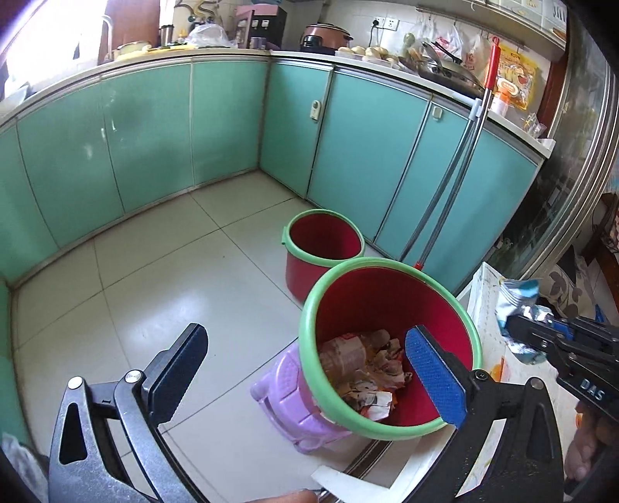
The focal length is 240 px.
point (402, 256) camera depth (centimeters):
81.0
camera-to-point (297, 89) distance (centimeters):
90.1
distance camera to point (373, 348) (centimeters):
39.3
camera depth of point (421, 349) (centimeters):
8.9
